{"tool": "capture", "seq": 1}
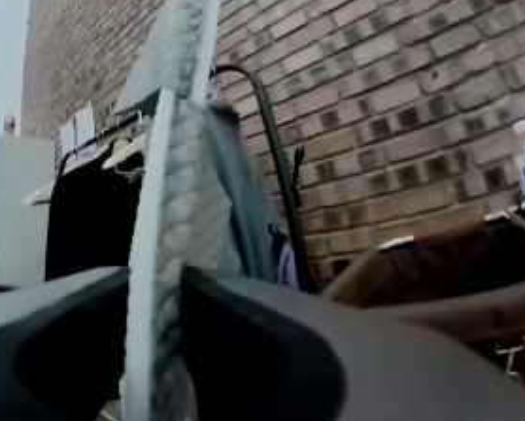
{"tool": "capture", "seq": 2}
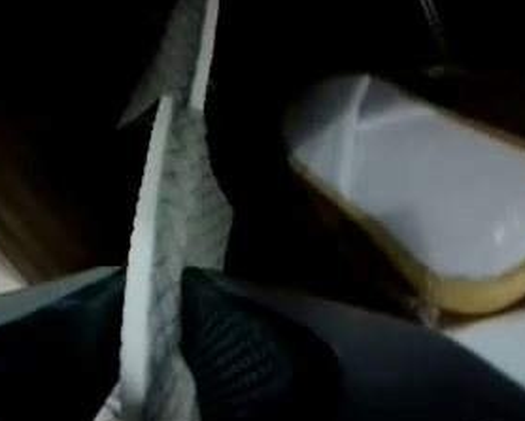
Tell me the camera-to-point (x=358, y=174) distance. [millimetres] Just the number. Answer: 172
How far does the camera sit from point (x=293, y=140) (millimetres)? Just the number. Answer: 240
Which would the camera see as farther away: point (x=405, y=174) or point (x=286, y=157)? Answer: point (x=286, y=157)
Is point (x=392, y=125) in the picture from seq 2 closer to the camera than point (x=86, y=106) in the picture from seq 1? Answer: Yep.
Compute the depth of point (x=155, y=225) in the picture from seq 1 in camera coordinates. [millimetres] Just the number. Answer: 99
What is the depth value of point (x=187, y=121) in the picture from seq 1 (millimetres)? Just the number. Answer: 104
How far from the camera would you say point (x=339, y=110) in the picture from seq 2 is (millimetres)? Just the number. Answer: 203
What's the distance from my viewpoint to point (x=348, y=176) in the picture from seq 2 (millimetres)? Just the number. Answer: 176
